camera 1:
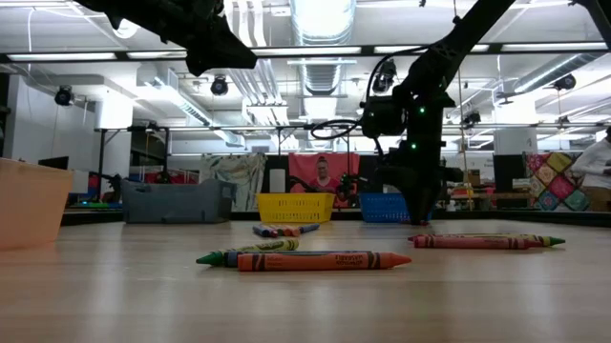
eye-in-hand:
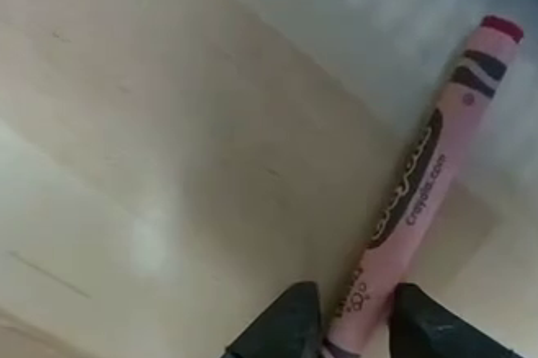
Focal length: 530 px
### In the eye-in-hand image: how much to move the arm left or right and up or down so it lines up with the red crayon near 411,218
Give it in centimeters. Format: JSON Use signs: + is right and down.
{"right_cm": 0.8, "down_cm": -2.2}

